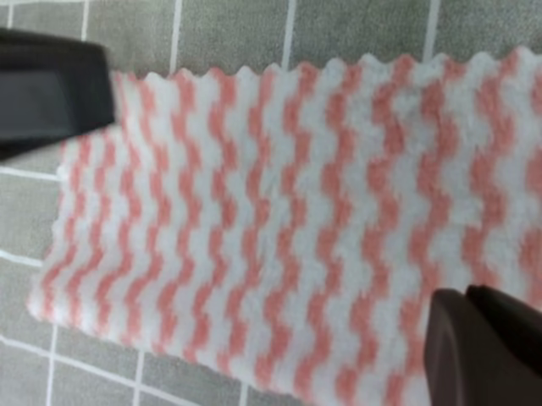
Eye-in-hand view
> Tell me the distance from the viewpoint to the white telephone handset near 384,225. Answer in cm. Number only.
No white telephone handset in view
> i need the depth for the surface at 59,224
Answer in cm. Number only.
21.9
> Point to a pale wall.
Pale wall not visible
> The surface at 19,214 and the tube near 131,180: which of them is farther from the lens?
Not found
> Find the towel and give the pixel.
296,212
